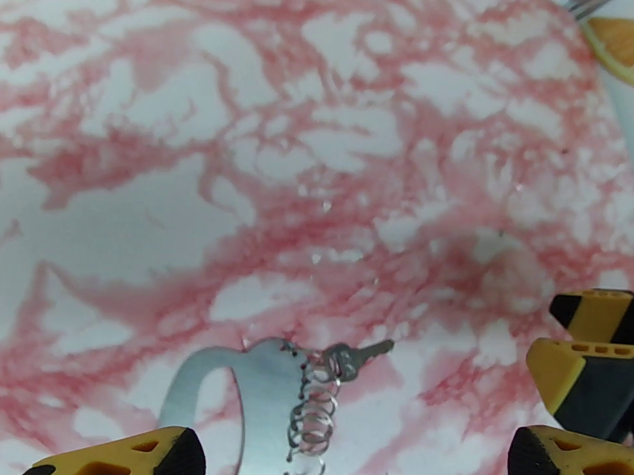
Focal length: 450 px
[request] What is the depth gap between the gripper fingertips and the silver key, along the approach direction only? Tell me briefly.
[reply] That'd be 0.147 meters.
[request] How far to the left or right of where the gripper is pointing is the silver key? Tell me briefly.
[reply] Roughly 0.004 meters right.
